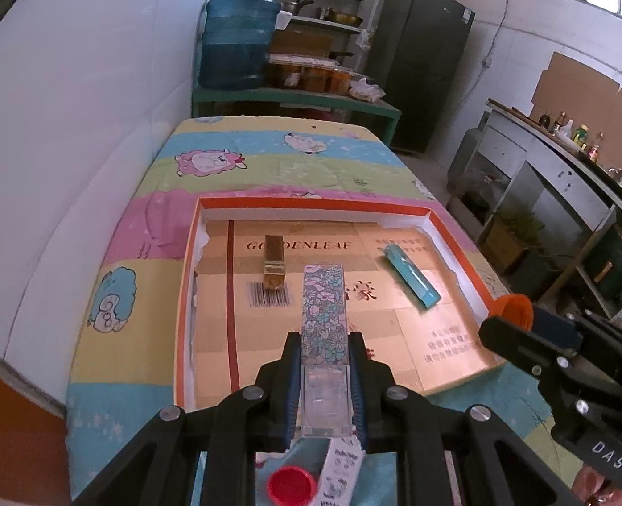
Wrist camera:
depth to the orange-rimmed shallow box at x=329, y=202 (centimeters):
32
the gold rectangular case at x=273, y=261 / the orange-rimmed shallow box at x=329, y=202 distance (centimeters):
12
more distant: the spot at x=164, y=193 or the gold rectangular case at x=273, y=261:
spot at x=164, y=193
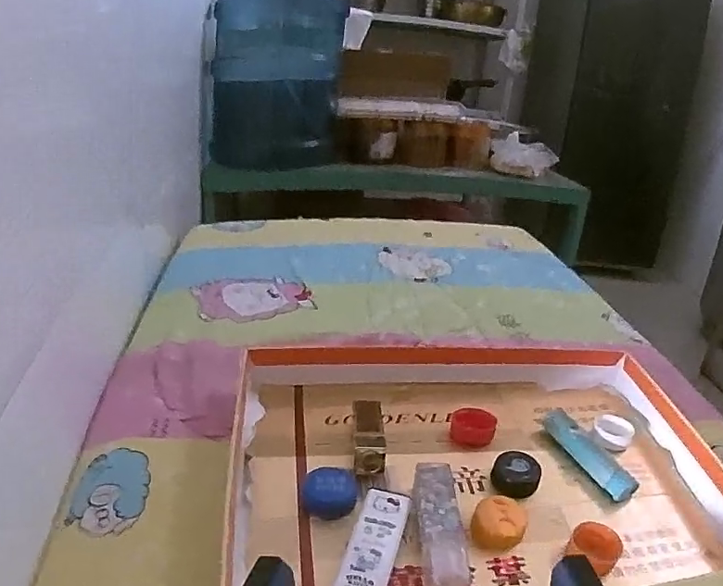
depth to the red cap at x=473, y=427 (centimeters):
35
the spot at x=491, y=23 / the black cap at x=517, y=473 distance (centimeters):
212
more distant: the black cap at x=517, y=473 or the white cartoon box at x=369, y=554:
black cap
